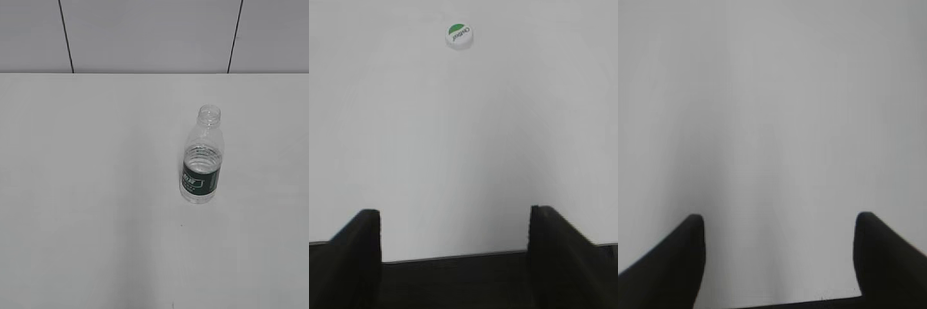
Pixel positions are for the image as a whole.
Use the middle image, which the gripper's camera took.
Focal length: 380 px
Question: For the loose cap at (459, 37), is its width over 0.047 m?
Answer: no

